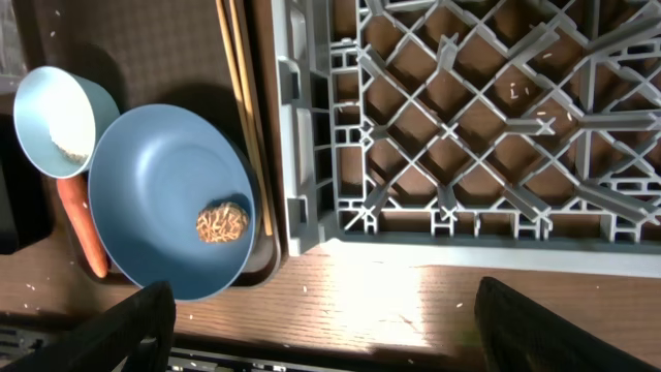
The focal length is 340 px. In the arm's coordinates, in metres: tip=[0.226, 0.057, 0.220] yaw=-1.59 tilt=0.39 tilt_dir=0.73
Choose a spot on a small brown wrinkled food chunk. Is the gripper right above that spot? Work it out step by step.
Small brown wrinkled food chunk: at (223, 220)
Going straight down, the gripper lands at: (396, 187)
Gap right in the image: about -0.171 m
Gap up in the image: about -0.038 m
Image right, in the arm's axes = (cos(yaw), sin(yaw)) = (cos(-1.59), sin(-1.59)) = (-0.019, -1.000)
Image up, in the arm's axes = (-sin(yaw), cos(yaw)) = (1.000, -0.019)
Move = gap right * image right + gap up * image up = -0.171 * (-0.019, -1.000) + (-0.038) * (1.000, -0.019) = (-0.035, 0.172) m
Goal = tip + move = (0.226, 0.057) + (-0.035, 0.172) = (0.191, 0.229) m
Distance to move = sqrt((-0.035)^2 + 0.172^2) = 0.176 m
Lined up (within 0.02 m)? 0.176 >= 0.02, so no
